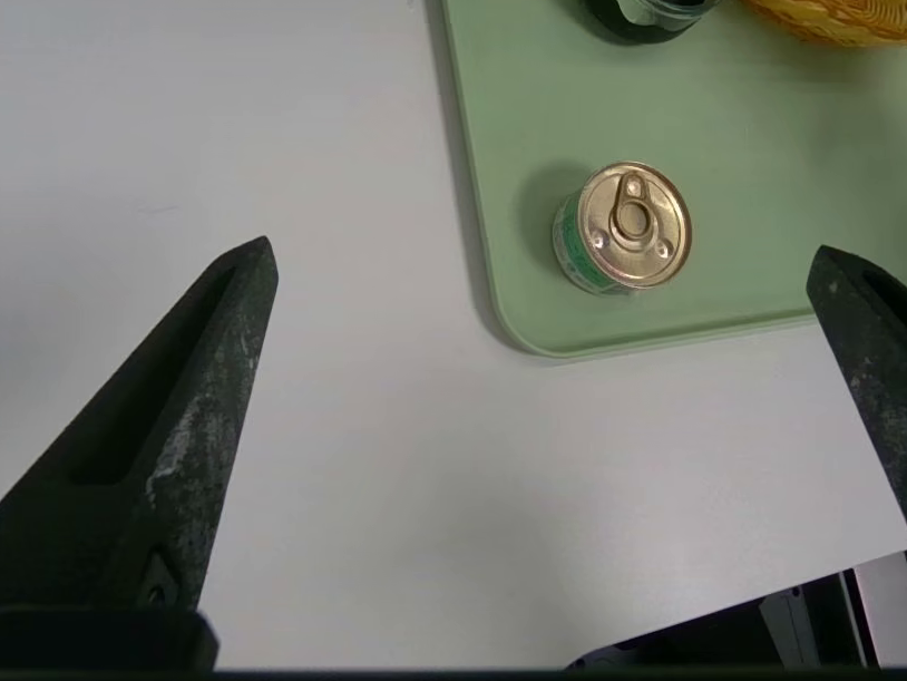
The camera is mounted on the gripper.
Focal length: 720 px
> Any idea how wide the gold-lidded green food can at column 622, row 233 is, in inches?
2.8in
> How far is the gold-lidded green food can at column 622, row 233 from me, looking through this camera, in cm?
35.8cm
